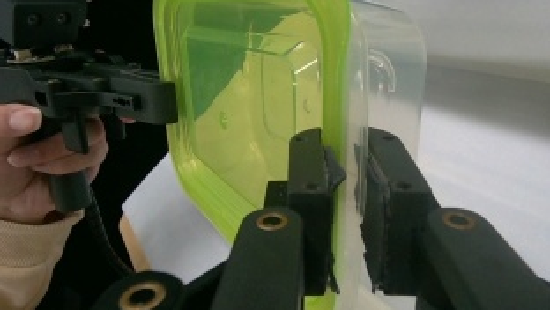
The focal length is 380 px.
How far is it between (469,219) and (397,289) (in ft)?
0.066

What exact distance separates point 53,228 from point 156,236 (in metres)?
0.111

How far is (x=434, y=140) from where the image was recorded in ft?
0.873

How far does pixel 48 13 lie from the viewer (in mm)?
250

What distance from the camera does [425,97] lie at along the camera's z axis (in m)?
0.292

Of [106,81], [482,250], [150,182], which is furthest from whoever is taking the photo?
[150,182]

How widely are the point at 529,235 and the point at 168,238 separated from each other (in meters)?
0.328

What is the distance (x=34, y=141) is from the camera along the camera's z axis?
271 millimetres

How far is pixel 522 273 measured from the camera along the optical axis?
5.3cm

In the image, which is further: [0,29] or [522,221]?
[0,29]

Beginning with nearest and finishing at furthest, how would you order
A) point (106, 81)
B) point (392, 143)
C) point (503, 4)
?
point (392, 143) → point (106, 81) → point (503, 4)

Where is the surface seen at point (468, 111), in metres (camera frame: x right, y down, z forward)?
(0.138, -0.031, 0.260)

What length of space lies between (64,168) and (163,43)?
0.131 m

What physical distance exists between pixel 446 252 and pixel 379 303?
7.48 inches

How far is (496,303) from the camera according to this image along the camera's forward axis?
48 mm

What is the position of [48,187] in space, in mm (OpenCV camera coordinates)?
(-171, 24, 308)

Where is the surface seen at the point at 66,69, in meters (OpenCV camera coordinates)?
(-0.135, -0.056, 0.260)

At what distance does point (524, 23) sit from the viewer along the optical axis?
264mm

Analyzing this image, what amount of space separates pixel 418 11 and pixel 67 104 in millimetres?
303

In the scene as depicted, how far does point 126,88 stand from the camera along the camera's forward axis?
0.767 feet

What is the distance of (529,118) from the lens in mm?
228
